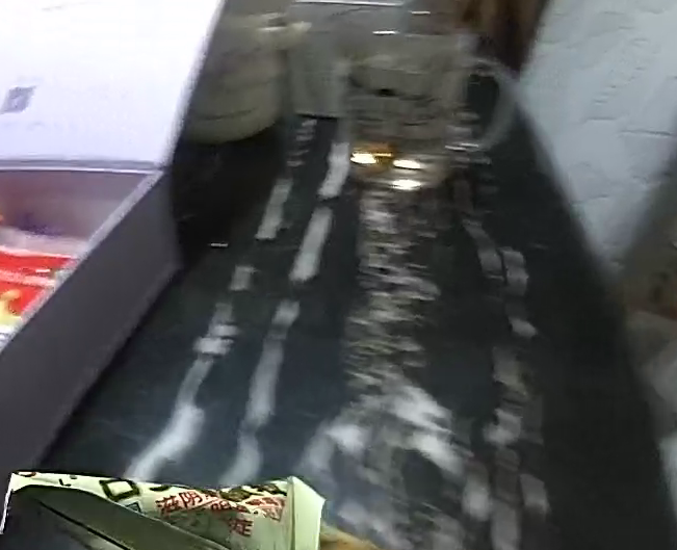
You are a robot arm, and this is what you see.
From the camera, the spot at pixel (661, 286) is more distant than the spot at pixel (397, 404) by 1270 millimeters.
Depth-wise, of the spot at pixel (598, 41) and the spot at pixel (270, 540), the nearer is the spot at pixel (270, 540).
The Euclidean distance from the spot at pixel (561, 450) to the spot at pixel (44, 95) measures 331 millimeters.
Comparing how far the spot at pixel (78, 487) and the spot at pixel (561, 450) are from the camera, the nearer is the spot at pixel (78, 487).
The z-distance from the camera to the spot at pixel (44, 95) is 341 millimeters.
